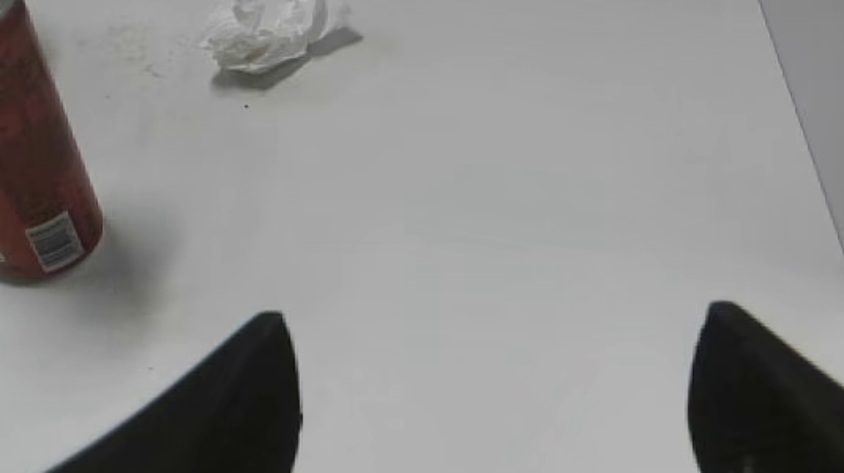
| finger-to-can near (x=38, y=161) gap | 26.9 cm |
